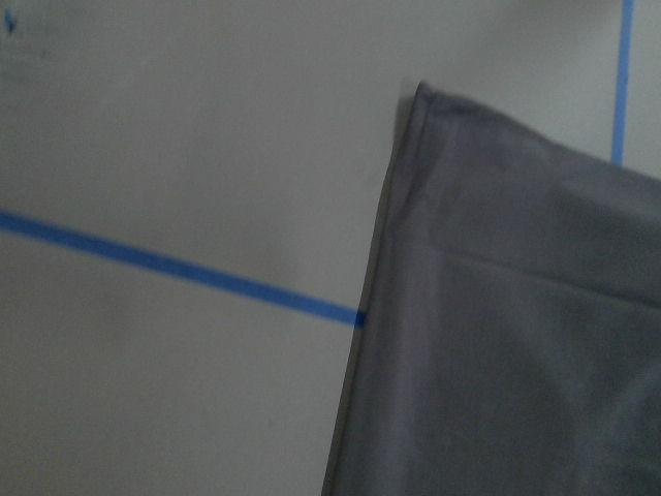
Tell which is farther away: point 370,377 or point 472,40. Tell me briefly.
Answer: That's point 472,40.
